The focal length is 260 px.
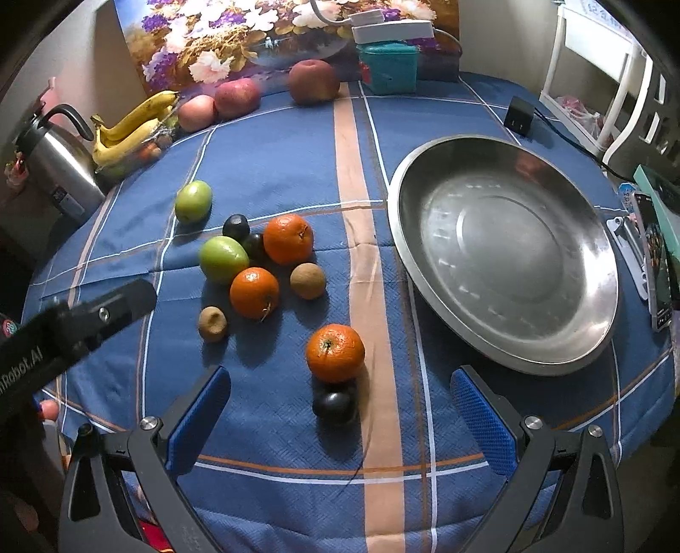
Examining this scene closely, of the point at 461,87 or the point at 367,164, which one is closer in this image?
the point at 367,164

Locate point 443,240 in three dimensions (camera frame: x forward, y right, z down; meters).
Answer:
(0.200, 0.086, -0.043)

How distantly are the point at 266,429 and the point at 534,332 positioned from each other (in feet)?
0.694

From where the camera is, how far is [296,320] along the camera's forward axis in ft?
0.618

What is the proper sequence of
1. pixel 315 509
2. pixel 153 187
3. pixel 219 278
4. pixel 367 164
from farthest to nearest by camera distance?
pixel 153 187, pixel 367 164, pixel 219 278, pixel 315 509

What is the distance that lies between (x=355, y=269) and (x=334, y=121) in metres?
0.216

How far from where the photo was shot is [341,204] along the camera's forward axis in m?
0.223

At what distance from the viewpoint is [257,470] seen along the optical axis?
0.145 meters

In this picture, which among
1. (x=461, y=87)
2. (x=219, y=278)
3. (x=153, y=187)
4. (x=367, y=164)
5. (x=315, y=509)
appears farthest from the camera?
(x=461, y=87)

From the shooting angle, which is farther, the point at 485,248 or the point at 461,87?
the point at 461,87

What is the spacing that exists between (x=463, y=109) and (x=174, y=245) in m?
0.421

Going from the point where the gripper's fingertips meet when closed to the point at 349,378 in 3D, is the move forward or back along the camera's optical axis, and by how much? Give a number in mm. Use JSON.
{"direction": "forward", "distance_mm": 21}

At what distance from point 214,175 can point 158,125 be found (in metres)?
0.188

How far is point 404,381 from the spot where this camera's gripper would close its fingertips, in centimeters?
5.8

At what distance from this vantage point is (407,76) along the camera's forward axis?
0.279m

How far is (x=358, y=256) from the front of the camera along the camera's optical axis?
20.1cm

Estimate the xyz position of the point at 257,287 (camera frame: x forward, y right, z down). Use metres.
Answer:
(0.172, -0.055, -0.003)

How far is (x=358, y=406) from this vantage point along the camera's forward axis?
0.159m

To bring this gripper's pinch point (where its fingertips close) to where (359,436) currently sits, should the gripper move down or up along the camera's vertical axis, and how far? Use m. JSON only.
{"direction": "down", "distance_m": 0.056}

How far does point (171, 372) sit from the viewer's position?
0.598 feet

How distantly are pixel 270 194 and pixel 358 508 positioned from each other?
0.277 m

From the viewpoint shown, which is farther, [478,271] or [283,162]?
[283,162]

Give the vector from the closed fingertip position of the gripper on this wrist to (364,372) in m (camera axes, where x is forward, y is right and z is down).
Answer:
(0.039, 0.016, 0.017)

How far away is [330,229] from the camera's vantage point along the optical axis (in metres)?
0.215

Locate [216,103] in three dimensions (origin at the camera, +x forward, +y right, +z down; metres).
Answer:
(0.308, -0.198, -0.308)

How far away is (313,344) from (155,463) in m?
0.117

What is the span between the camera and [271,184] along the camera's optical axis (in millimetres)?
247
